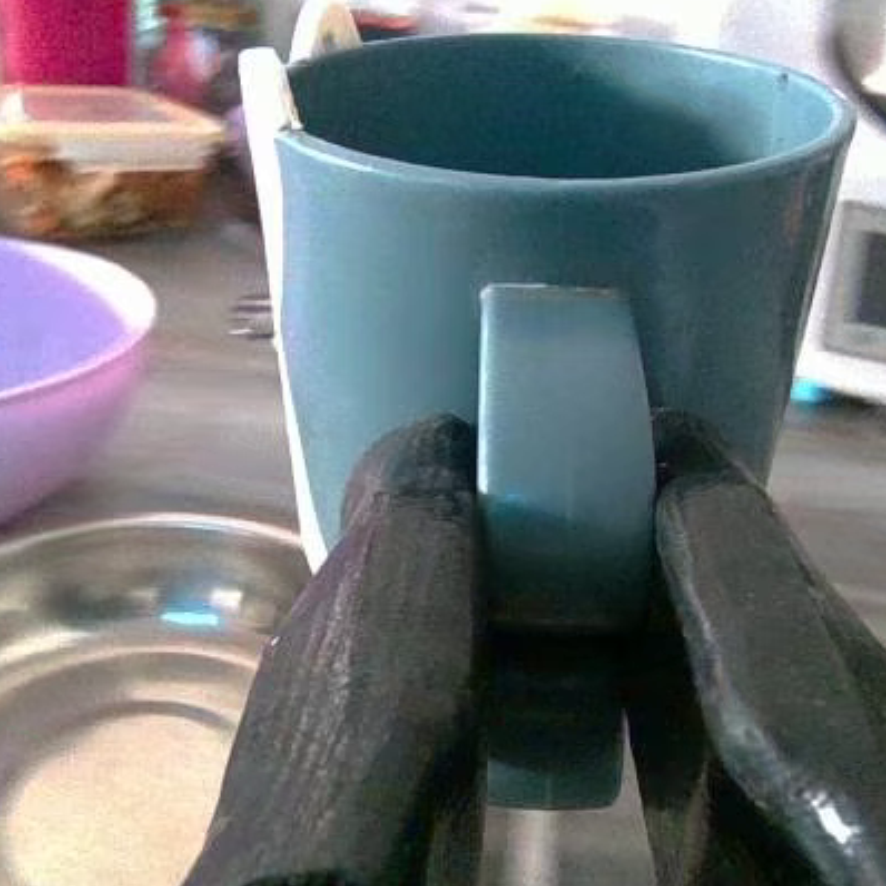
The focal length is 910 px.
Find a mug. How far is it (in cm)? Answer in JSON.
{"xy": [546, 239], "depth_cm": 8.5}
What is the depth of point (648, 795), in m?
0.07
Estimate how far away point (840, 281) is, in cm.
43.6
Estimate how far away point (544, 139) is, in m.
0.16
